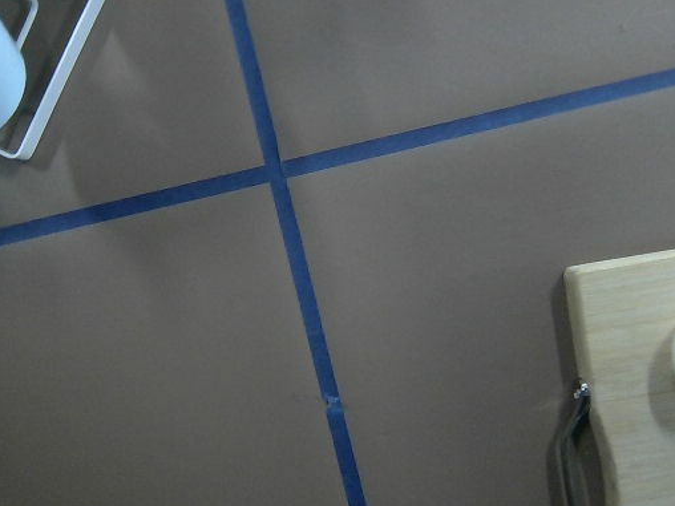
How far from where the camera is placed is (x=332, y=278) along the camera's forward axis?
1.141ft

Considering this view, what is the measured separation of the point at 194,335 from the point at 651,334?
25.0 centimetres

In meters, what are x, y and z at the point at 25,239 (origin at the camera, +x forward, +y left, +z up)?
(0.341, 0.175, 0.007)

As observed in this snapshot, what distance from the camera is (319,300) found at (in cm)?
34.8

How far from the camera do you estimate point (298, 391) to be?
0.350 m

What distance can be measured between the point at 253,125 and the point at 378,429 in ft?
0.608

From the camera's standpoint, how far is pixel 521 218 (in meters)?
0.350

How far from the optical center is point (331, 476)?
1.158 ft

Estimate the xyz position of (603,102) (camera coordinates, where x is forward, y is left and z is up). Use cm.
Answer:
(34.8, -14.8, 8.4)

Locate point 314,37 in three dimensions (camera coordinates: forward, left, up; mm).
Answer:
(341, 13, 119)

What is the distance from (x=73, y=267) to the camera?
343 millimetres

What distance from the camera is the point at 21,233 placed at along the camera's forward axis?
341 mm

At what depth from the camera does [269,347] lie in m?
0.348

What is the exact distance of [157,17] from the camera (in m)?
0.338

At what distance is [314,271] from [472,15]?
0.167 metres

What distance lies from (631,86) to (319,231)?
0.628 ft

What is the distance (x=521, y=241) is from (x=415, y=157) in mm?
76

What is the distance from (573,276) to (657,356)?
0.061 metres
